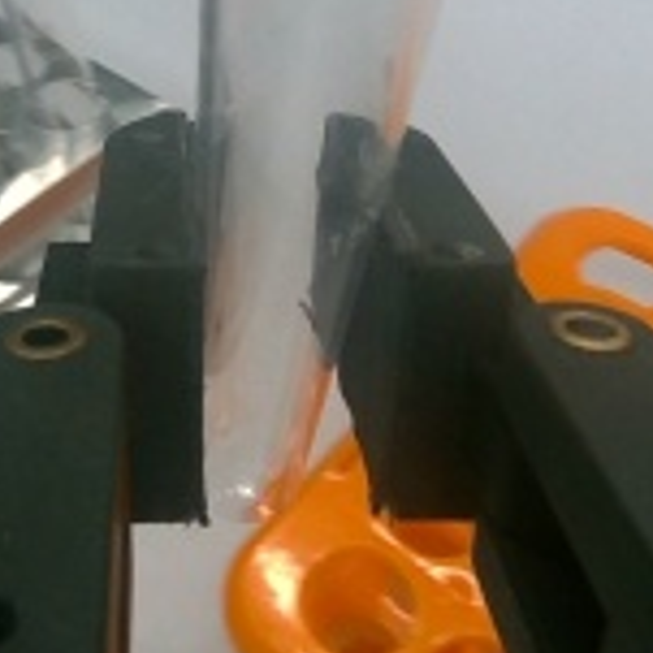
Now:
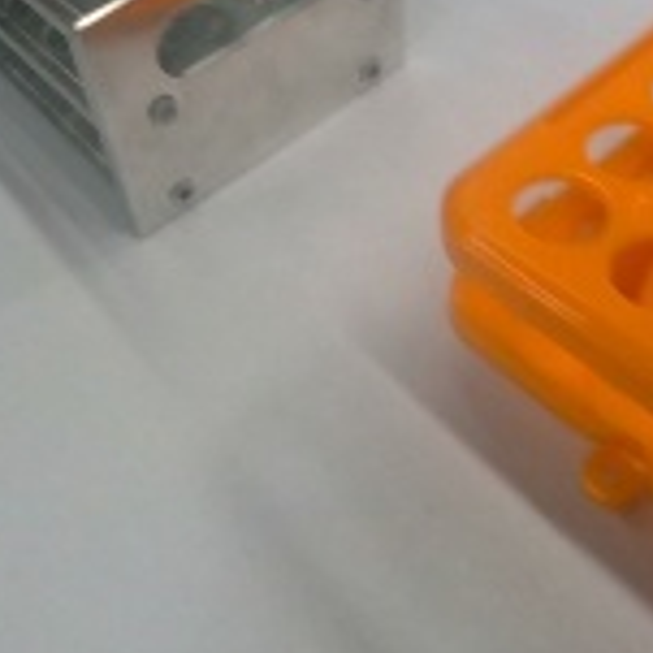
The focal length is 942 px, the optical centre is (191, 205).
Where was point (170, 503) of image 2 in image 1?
out of view
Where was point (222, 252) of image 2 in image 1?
out of view
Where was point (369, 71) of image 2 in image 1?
hidden
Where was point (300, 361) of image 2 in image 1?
out of view
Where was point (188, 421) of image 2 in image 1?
out of view
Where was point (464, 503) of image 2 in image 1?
out of view
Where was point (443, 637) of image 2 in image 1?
out of view
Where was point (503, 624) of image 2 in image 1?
out of view
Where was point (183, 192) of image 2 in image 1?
out of view
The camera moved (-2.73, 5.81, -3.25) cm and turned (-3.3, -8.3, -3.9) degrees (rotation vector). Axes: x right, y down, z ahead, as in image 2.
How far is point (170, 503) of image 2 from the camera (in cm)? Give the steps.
Match in image 1: out of view, so can't triangulate
Estimated depth: about 20.9 cm
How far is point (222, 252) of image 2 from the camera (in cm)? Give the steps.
Match in image 1: out of view, so can't triangulate
Estimated depth: about 25.4 cm
